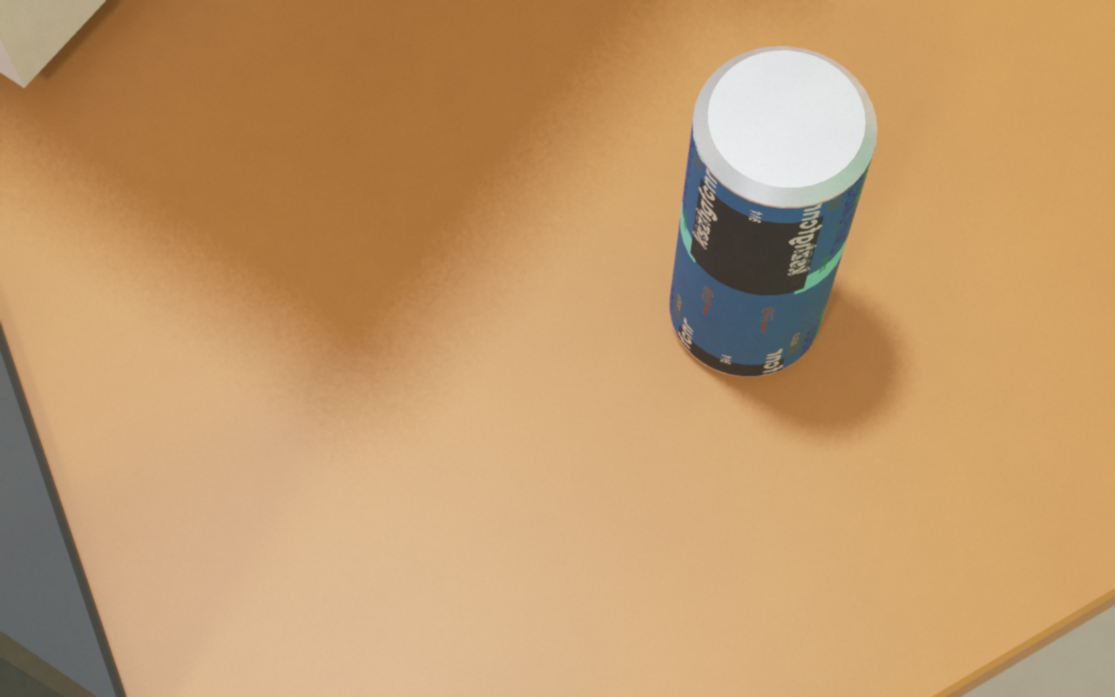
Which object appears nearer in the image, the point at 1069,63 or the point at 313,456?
the point at 313,456

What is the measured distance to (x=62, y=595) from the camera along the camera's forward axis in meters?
0.626

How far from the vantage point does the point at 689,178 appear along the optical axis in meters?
0.580

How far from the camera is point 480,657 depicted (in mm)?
631

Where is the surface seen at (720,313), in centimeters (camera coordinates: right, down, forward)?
(5.2, -1.1, 62.5)

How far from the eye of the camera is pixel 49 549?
632mm

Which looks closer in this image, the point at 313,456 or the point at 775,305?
the point at 775,305

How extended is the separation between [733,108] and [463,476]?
6.68 inches

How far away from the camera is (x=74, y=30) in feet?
2.304

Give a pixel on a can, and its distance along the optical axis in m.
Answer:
(767,206), 0.551 m

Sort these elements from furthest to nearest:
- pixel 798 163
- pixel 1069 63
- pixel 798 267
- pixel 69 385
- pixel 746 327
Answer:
pixel 1069 63
pixel 69 385
pixel 746 327
pixel 798 267
pixel 798 163

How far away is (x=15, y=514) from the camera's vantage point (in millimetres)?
637

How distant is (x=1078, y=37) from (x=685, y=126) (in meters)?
0.152

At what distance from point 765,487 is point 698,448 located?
1.03 inches

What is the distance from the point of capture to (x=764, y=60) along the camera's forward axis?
1.850 feet

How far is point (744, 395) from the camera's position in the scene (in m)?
0.667

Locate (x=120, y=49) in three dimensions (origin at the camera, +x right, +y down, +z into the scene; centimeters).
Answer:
(-16.2, -11.1, 72.1)

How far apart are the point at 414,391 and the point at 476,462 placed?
1.32 inches
